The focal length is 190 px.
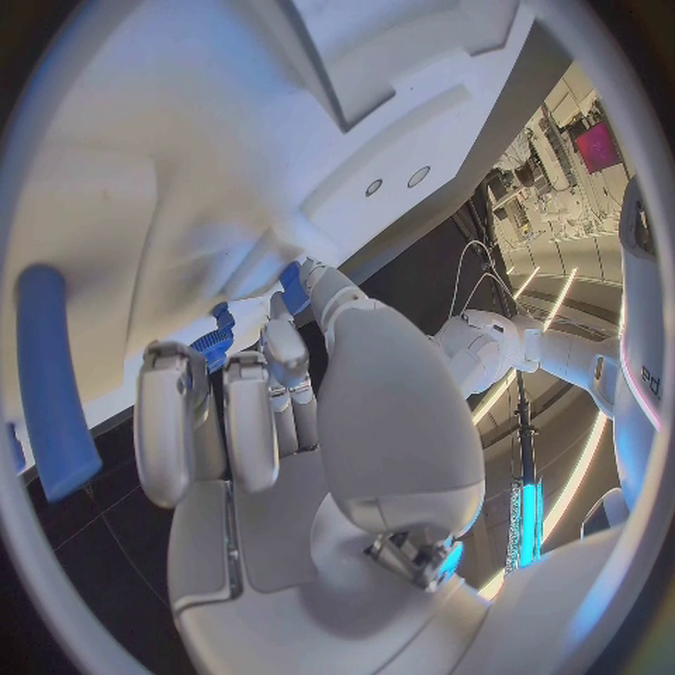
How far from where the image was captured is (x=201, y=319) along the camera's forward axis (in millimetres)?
125

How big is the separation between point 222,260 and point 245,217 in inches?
1.03

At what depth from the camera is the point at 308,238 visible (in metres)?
0.129

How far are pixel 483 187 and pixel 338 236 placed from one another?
61.6cm

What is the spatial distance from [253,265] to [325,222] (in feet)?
0.161

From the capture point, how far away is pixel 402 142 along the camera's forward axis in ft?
0.247

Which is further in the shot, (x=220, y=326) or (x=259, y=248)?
(x=220, y=326)

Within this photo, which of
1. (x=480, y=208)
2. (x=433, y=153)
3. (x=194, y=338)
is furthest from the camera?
(x=480, y=208)

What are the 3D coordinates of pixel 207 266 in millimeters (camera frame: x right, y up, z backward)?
(-64, 30, -83)

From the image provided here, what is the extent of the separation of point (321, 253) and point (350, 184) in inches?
3.08

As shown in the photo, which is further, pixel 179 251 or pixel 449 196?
pixel 449 196

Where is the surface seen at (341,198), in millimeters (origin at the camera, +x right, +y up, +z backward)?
(6, 63, -97)

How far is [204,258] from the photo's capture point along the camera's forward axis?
0.251 ft

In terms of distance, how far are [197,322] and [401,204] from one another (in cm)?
19.9

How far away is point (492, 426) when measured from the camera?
7.371ft

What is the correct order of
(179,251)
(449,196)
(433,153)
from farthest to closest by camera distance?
(449,196), (433,153), (179,251)

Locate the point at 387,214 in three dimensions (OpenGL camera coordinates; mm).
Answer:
(55, 97, -165)

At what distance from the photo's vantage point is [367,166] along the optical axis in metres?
0.082

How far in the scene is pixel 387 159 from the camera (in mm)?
84

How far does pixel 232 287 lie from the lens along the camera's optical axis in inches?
4.37

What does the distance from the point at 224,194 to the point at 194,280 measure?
46 millimetres

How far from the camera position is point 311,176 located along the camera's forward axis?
0.258ft

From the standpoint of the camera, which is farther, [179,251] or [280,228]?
[280,228]
